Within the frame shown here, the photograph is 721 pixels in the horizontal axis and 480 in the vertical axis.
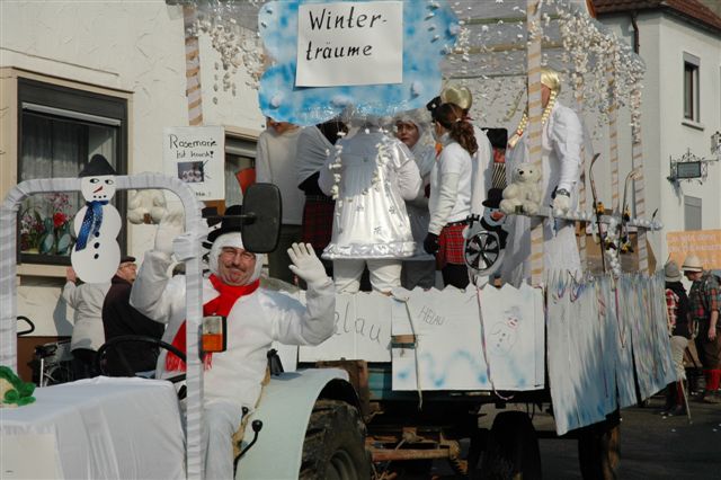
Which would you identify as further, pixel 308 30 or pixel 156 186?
pixel 308 30

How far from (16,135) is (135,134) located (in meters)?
3.57

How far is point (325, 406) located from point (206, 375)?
586 mm

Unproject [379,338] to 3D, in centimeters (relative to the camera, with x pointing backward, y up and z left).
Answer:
(-1547, -59, -11)

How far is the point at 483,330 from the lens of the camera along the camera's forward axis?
15.0m

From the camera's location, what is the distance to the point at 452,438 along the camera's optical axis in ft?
50.9

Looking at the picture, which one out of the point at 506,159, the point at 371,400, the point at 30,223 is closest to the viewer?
the point at 371,400

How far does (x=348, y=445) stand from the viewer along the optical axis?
11.7 meters

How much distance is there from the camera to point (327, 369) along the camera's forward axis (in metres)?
12.8

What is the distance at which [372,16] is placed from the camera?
16986 millimetres

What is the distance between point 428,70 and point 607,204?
23701 millimetres

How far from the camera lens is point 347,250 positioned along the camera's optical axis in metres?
17.4

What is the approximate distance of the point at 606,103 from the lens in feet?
71.1

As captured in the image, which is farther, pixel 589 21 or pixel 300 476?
pixel 589 21

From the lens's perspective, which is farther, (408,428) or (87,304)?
(87,304)

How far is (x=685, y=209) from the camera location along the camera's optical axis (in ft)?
214

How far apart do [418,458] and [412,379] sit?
46 centimetres

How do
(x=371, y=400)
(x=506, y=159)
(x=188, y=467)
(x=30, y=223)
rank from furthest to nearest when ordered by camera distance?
1. (x=30, y=223)
2. (x=506, y=159)
3. (x=371, y=400)
4. (x=188, y=467)

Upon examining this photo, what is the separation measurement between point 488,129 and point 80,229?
1222 cm

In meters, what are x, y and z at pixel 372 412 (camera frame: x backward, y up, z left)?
(-15.15, -1.01, -0.07)

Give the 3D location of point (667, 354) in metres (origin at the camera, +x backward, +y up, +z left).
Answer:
(-21.93, -0.96, -2.59)

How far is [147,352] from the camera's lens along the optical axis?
17.4 m

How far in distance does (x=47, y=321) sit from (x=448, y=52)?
10354 millimetres
